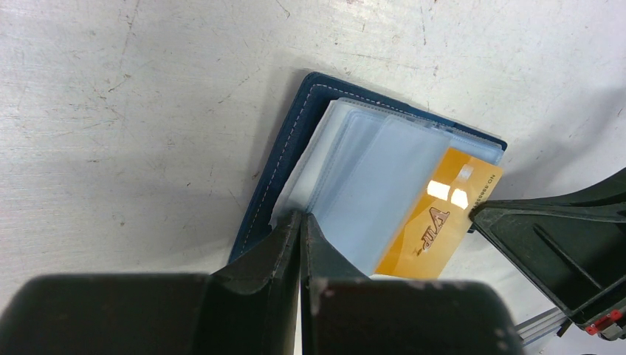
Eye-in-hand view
> How far forward, along the gripper's axis, is the navy cover located at x=277, y=163 from the tips of the jaws in inches?
Roughly 0.3 in.
> Q: lateral offset of the navy cover located at x=277, y=163 from the end effector's fingertips. In inches, please.
I'd say 0.4 in to the left.
